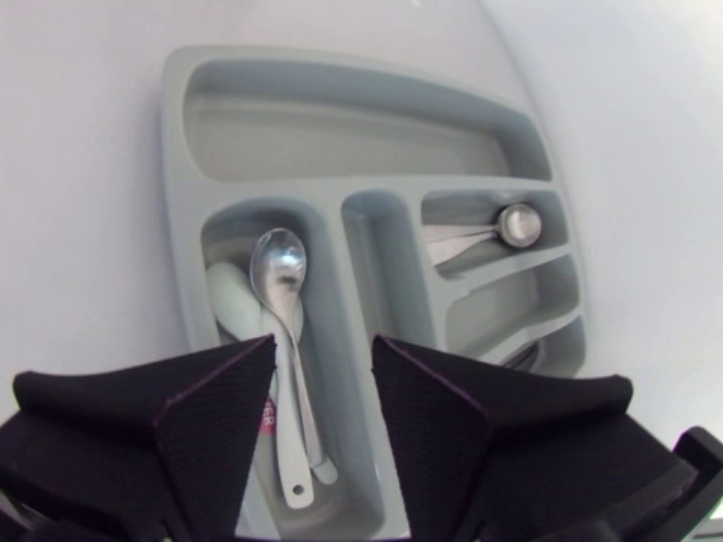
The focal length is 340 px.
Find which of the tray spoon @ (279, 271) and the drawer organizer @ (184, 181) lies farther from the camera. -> That would be the tray spoon.
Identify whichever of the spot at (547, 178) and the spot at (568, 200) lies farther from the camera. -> The spot at (568, 200) is further.
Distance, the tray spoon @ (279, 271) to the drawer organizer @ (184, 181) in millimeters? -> Estimated: 61 mm.
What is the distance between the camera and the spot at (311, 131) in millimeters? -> I'd say 204 mm.
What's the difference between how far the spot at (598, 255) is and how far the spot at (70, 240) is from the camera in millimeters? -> By about 370 mm.
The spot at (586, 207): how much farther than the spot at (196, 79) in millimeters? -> About 347 mm further away.
